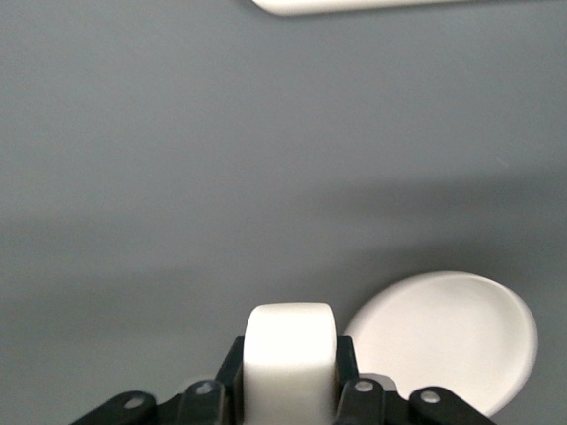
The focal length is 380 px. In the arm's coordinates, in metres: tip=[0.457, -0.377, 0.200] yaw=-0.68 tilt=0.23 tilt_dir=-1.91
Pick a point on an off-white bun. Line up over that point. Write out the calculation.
Off-white bun: at (289, 375)
Where the gripper would land: (294, 374)
Error right in the picture ≈ 0.000 m
Error up in the picture ≈ 0.023 m
Picture right, in the arm's axes = (cos(yaw), sin(yaw)) = (cos(-0.68), sin(-0.68)) = (0.778, -0.629)
Picture up, in the arm's axes = (-sin(yaw), cos(yaw)) = (0.629, 0.778)
Move = error right × picture right + error up × picture up = 0.000 × (0.778, -0.629) + 0.023 × (0.629, 0.778) = (0.014, 0.018) m
Target = tip + move = (0.457, -0.377) + (0.014, 0.018) = (0.471, -0.359) m
Length of the move = √(0.014² + 0.018²) = 0.023 m
Lined up already (within 0.02 m)? 0.023 ≥ 0.02, so no
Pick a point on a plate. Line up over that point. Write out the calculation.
Plate: at (455, 340)
Where the gripper would land: (294, 374)
Error right in the picture ≈ 0.175 m
Error up in the picture ≈ -0.135 m (measured in the arm's xy plane; from this camera angle, the point appears above the landing spot)
Picture right, in the arm's axes = (cos(yaw), sin(yaw)) = (cos(-0.68), sin(-0.68)) = (0.778, -0.629)
Picture up, in the arm's axes = (-sin(yaw), cos(yaw)) = (0.629, 0.778)
Move = error right × picture right + error up × picture up = 0.175 × (0.778, -0.629) + (-0.135) × (0.629, 0.778) = (0.051, -0.215) m
Target = tip + move = (0.457, -0.377) + (0.051, -0.215) = (0.508, -0.592) m
Length of the move = √(0.051² + (-0.215)²) = 0.221 m
Lined up already (within 0.02 m)? 0.221 ≥ 0.02, so no
